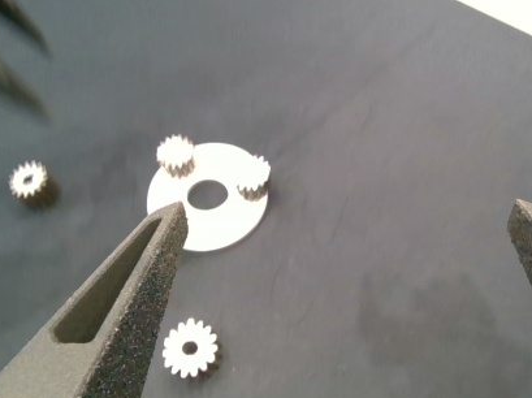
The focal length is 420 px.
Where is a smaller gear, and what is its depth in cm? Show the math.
Position in the image: (174, 154)
Endpoints: (174, 135), (174, 176)
Apparent size = 176 - 135 = 41 px
Physical size ~ 4.9 cm
Distance = focal length * physical size / apparent size = 420 * 4.9 / 41 = 50.2 cm
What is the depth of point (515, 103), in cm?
56.6
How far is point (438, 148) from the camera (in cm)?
53.1
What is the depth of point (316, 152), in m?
0.531
